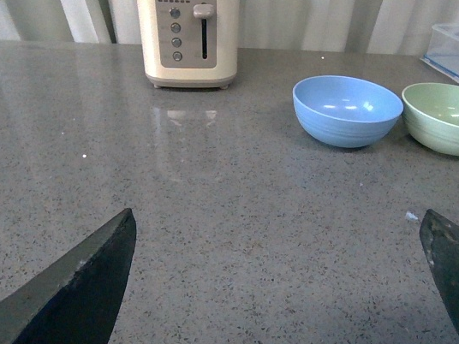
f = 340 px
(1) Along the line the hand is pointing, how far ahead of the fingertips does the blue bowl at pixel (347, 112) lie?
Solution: 36.7 cm
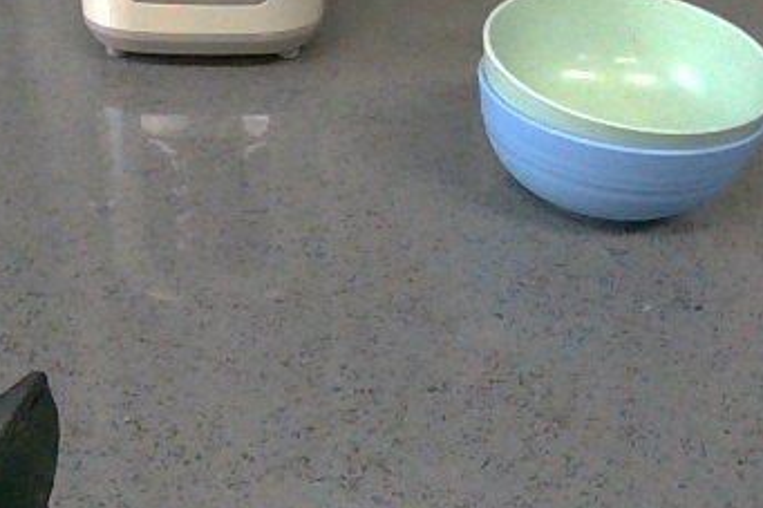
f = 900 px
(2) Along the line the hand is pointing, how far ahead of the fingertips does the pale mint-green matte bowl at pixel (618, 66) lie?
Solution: 38.8 cm
